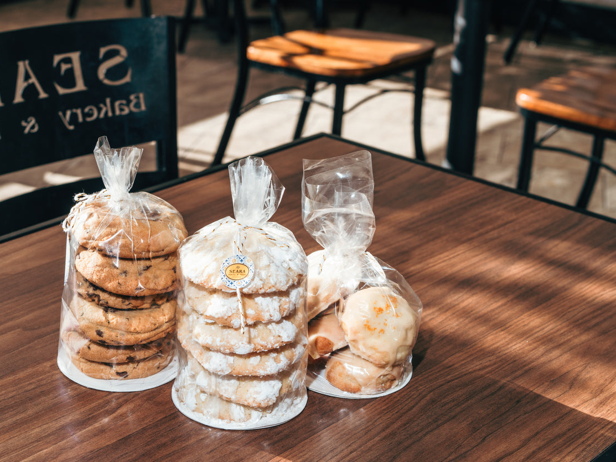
Am I right that the bag of glazed cookie @ x=242, y=313 is closer to the camera than the chair backrest @ x=29, y=116, or not? Return a boolean.
Answer: True
What's the camera depth reading for the wooden chair seat @ x=339, y=51? No need to be exact.
Answer: 9 ft
The spot at pixel x=6, y=118 or the spot at pixel x=495, y=344, which one's closer?
Answer: The spot at pixel x=495, y=344
Tell me the distance from the camera to the spot at pixel x=133, y=346. No need to be exact.
Answer: 3 ft
Less than 8 ft from the camera: is that where the spot at pixel x=41, y=284 is? Return a boolean.
Answer: True
